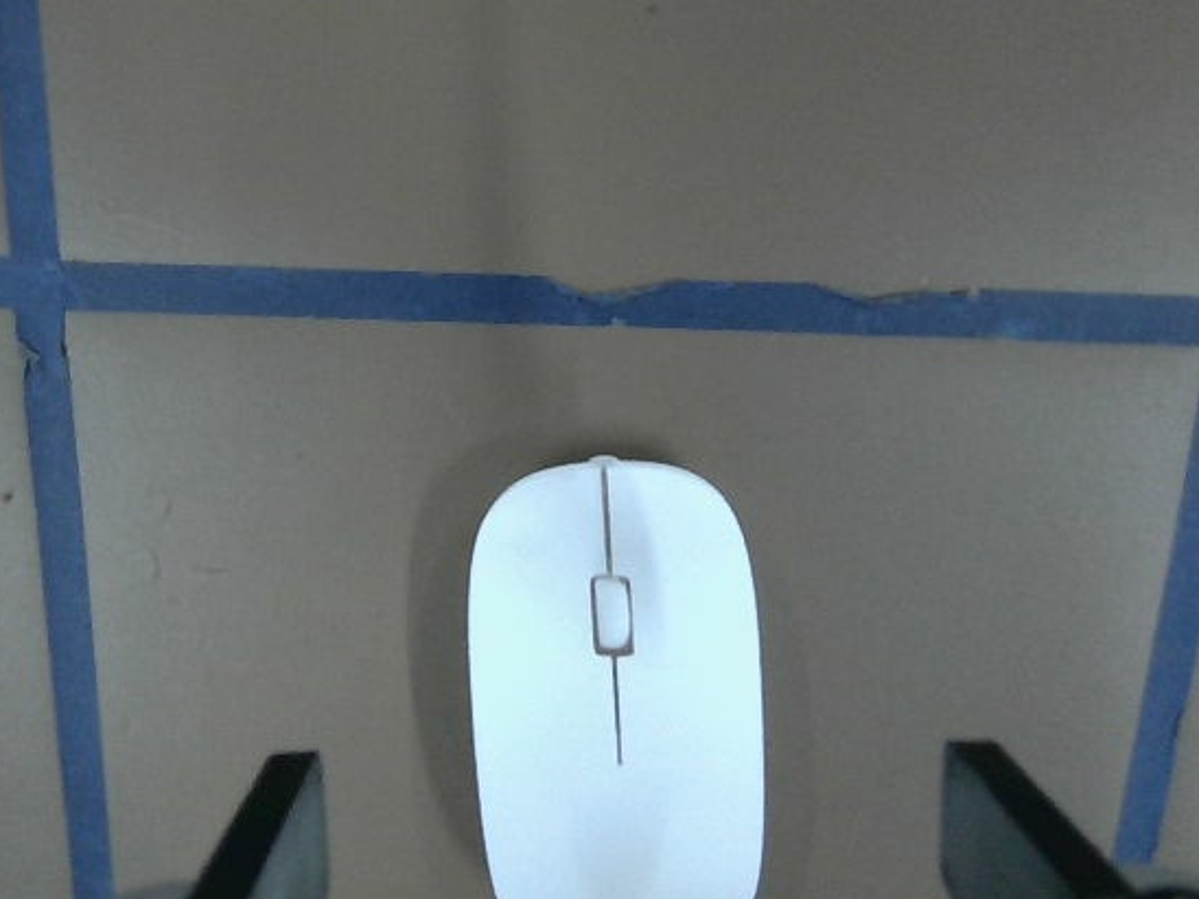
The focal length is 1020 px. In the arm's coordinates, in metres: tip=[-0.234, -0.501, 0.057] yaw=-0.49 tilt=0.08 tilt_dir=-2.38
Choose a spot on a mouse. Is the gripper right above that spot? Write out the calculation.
Mouse: at (613, 687)
Where the gripper would land: (617, 665)
Offset right in the image ~ -0.001 m
Offset up in the image ~ -0.005 m
Image right, in the arm's axes = (cos(yaw), sin(yaw)) = (cos(-0.49), sin(-0.49)) = (0.882, -0.471)
Image up, in the arm's axes = (-sin(yaw), cos(yaw)) = (0.471, 0.882)
Move = offset right * image right + offset up * image up = -0.001 * (0.882, -0.471) + (-0.005) * (0.471, 0.882) = (-0.003, -0.004) m
New position = tip + move = (-0.234, -0.501) + (-0.003, -0.004) = (-0.237, -0.505) m
Length of the move = sqrt((-0.003)**2 + (-0.004)**2) = 0.005 m
Lined up (within 0.02 m)? 0.005 < 0.02, so yes
